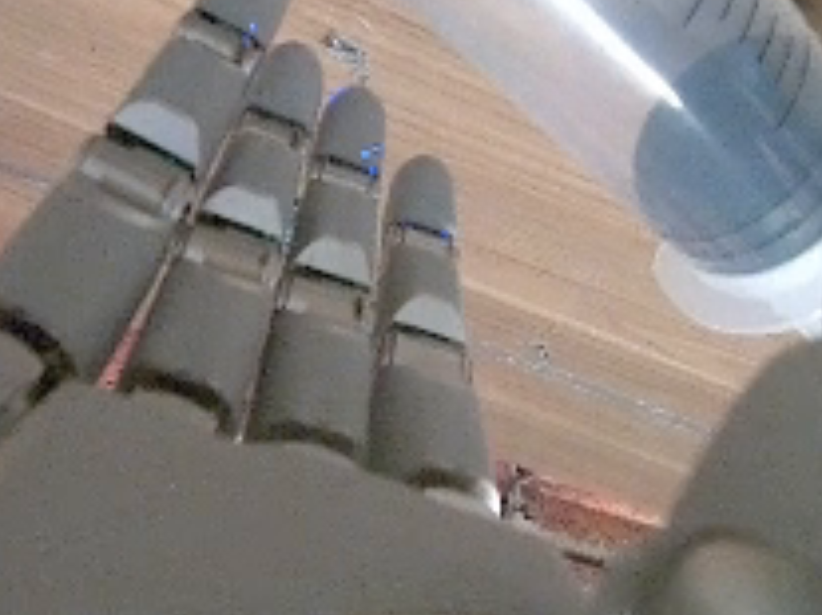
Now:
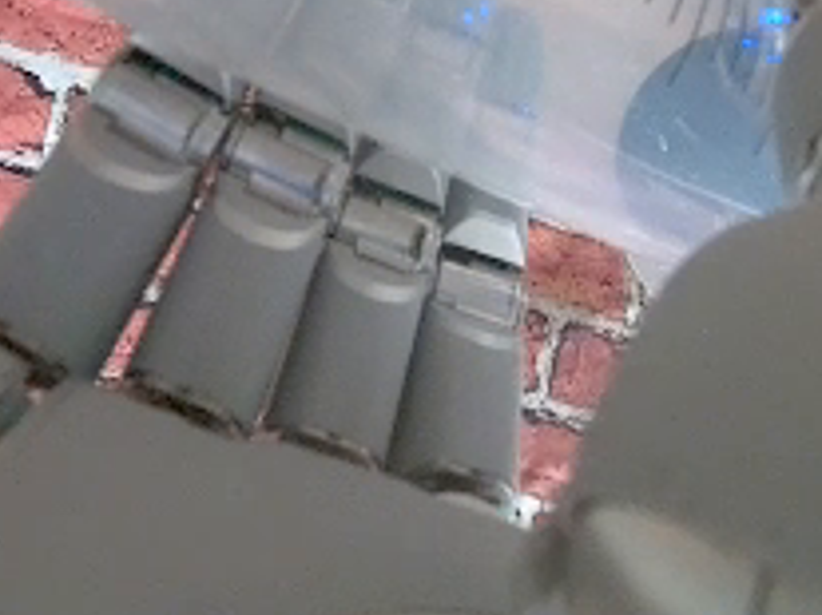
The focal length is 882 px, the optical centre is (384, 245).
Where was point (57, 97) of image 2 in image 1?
out of view
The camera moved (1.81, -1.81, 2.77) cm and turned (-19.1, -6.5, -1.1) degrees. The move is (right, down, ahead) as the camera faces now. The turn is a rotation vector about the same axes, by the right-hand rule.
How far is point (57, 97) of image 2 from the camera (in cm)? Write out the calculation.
In image 1: out of view, so can't triangulate
Estimated depth ≈ 64.8 cm
